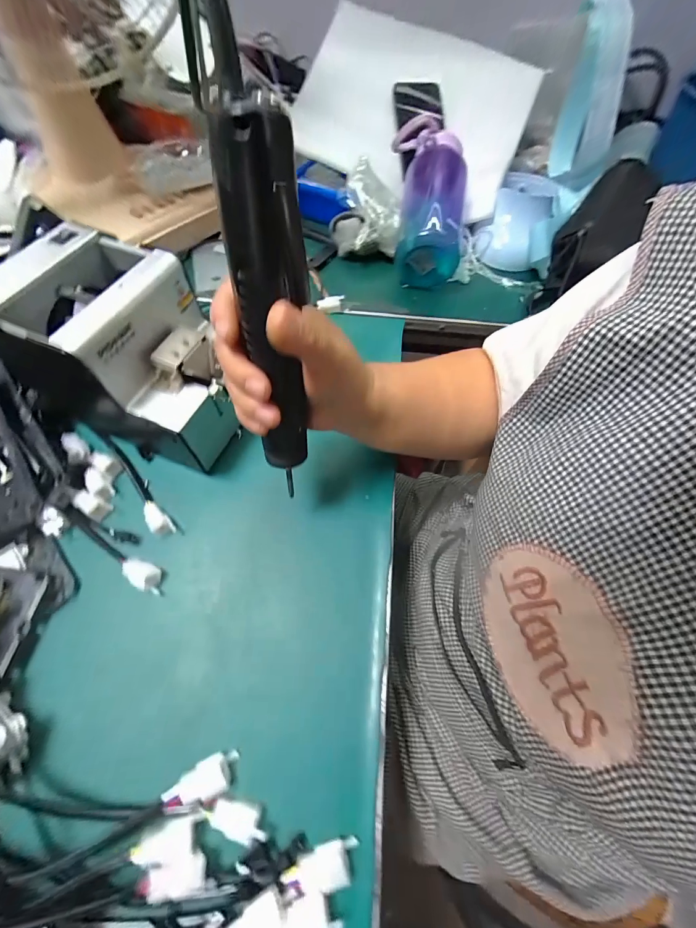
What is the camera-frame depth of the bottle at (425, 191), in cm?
48.3
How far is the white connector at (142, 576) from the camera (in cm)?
30.4
